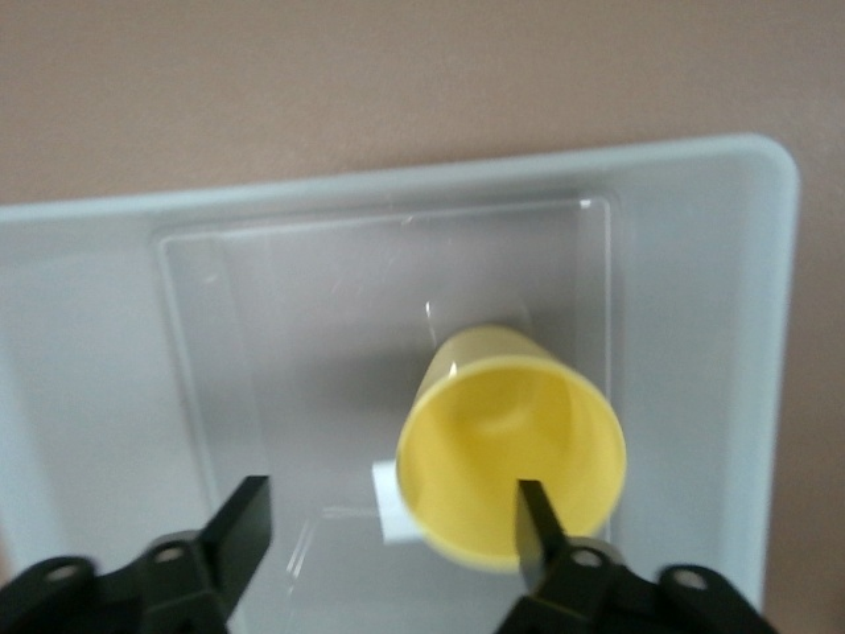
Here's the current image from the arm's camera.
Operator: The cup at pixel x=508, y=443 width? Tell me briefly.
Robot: 7.6 cm
